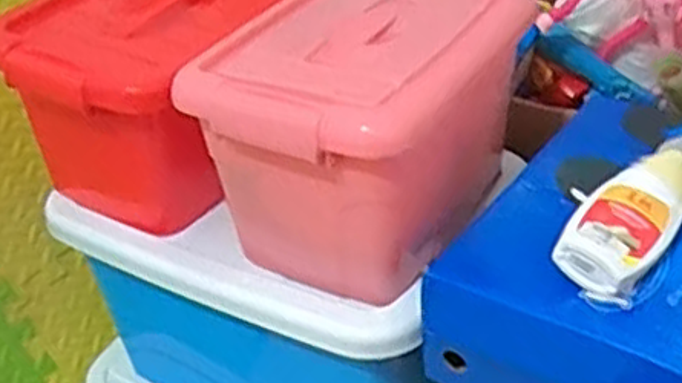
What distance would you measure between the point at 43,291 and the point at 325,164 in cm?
52.3

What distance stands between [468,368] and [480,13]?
259 mm

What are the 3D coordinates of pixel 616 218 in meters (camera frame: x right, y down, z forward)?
(0.177, 0.017, 0.586)

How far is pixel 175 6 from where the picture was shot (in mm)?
777

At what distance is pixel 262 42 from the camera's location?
67.6 centimetres

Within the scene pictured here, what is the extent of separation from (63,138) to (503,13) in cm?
37.5

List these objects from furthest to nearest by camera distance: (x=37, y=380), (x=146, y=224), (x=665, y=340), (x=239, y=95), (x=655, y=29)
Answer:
1. (x=37, y=380)
2. (x=655, y=29)
3. (x=146, y=224)
4. (x=239, y=95)
5. (x=665, y=340)

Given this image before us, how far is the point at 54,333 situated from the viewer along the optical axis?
3.285 feet

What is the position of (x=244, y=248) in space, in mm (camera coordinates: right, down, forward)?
(-77, 46, 724)

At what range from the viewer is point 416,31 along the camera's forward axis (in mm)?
665

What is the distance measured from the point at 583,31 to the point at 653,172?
0.33 m

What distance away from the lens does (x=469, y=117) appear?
66.1 cm

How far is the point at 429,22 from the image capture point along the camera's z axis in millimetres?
670

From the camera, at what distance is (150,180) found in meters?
0.74

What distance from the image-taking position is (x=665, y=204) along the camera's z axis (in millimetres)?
610

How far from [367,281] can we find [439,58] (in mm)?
167

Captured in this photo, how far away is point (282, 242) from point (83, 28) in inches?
9.42

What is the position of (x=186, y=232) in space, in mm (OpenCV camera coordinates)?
(-133, 35, 784)

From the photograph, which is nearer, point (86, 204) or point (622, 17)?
point (86, 204)

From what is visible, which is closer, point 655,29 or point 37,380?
point 655,29

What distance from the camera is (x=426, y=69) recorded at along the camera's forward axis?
61.7 centimetres

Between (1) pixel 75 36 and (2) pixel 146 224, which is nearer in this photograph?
(1) pixel 75 36

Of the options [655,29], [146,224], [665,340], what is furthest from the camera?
[655,29]
